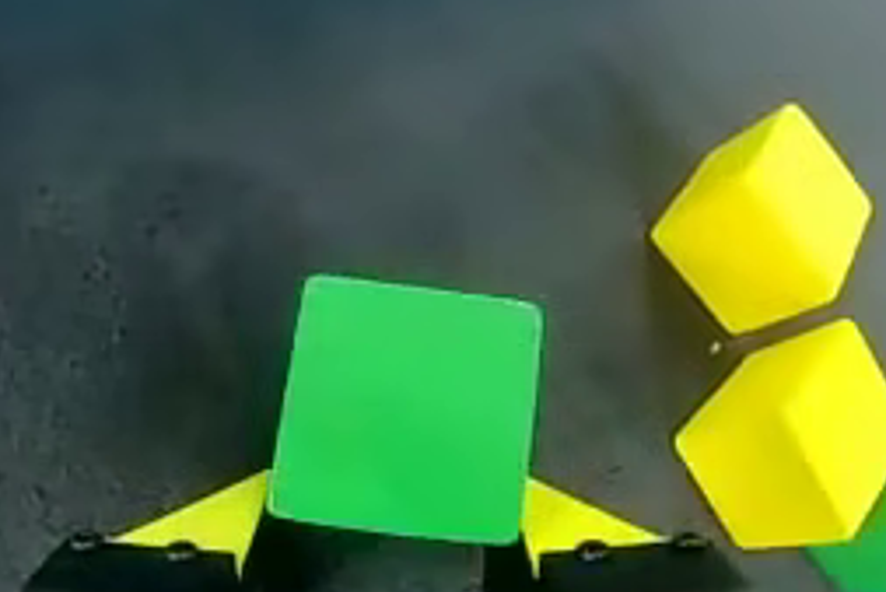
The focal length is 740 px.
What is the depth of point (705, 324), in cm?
13.7
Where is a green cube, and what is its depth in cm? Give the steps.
Position in the image: (411, 397)
Endpoints: (392, 535), (424, 288)
Size in pixels = √((424 − 392)² + (535 − 288)²) = 249 px
Real size ≈ 2.9 cm
Distance = focal length × real size / size in pixels = 740 × 2.9 / 249 = 8.6 cm
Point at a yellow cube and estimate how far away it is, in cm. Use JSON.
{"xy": [793, 446], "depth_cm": 10.3}
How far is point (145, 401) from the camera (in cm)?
9.7
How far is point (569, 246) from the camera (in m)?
0.130
